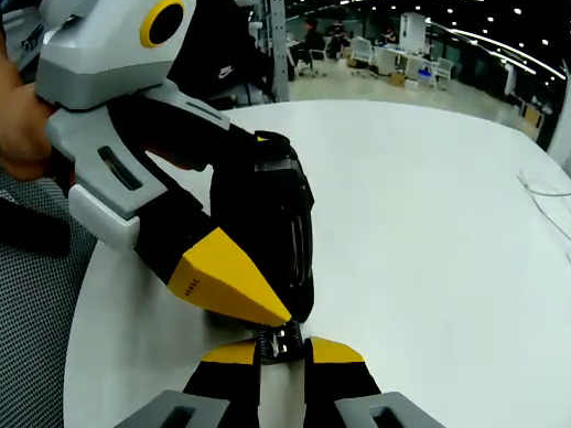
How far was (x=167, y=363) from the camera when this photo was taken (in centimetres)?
11.4

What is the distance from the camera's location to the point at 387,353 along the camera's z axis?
0.11 metres

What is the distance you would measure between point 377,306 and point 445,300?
56 millimetres

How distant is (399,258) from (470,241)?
0.08m

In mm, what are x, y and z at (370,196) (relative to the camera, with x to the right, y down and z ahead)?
(81, -17, 211)

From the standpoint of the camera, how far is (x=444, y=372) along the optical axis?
9.6 cm

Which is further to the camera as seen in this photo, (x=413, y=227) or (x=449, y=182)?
(x=449, y=182)

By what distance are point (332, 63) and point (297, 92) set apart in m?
2.01

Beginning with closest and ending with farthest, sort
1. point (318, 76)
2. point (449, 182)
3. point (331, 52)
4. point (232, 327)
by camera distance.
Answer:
1. point (232, 327)
2. point (449, 182)
3. point (318, 76)
4. point (331, 52)

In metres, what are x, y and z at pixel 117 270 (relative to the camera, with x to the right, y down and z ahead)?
(-0.151, 0.050, 0.166)

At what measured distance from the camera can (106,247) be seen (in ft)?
0.61

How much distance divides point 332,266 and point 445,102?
4.09 m

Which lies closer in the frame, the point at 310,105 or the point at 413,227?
the point at 413,227

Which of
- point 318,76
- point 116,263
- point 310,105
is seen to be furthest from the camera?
point 318,76

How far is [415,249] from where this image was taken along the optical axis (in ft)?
0.54

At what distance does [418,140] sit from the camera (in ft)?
0.98

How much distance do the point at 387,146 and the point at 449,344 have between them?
25.2cm

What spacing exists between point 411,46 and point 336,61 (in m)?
1.70

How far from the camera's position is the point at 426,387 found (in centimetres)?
9.2

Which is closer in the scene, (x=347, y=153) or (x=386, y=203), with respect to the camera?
(x=386, y=203)

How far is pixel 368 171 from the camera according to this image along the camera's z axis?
242 mm

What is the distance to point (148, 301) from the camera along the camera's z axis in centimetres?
14.6

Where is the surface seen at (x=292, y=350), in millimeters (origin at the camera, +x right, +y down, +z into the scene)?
(4, 71, 107)
